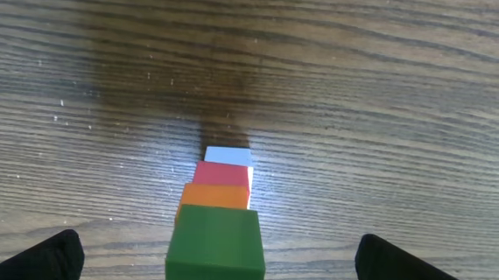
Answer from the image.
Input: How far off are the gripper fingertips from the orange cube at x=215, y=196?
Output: The separation between the fingertips and the orange cube at x=215, y=196 measures 2.2 centimetres.
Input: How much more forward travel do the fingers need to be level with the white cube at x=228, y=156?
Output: Moving straight along its axis, the tool tip reaches the level of the white cube at x=228, y=156 after 7.1 centimetres.
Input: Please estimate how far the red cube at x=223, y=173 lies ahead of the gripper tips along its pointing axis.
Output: Only counting the approach direction, the red cube at x=223, y=173 is forward of the fingertip plane by 4.2 centimetres.
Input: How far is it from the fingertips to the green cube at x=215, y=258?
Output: The green cube at x=215, y=258 is located 2.2 centimetres from the end effector's fingertips.
